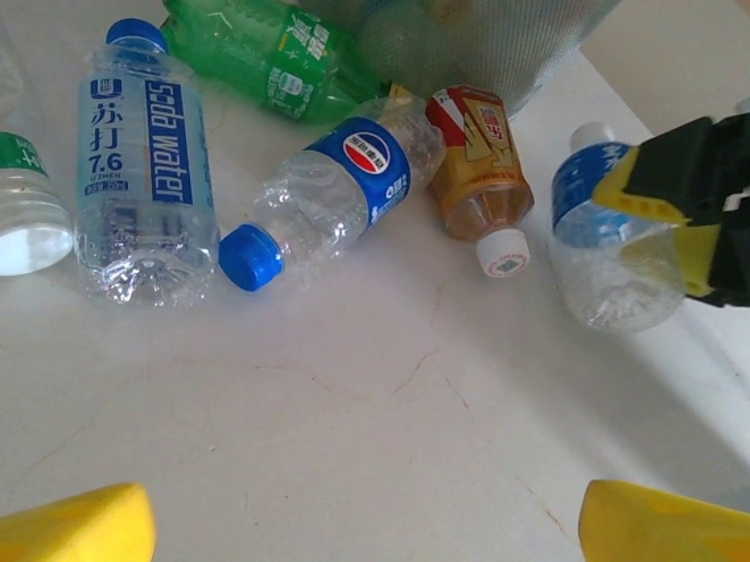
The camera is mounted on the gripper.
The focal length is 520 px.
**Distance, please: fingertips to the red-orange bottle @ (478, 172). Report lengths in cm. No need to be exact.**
About 27 cm straight-line.

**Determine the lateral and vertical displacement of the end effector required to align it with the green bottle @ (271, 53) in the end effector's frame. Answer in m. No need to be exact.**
The gripper should go 0.05 m left and 0.08 m up.

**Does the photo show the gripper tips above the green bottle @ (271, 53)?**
No.

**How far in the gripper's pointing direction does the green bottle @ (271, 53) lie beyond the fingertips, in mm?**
It's 271 mm.

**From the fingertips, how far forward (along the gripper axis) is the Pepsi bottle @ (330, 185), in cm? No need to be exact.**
The Pepsi bottle @ (330, 185): 19 cm.

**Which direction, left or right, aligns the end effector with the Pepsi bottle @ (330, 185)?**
Confirmed: left.

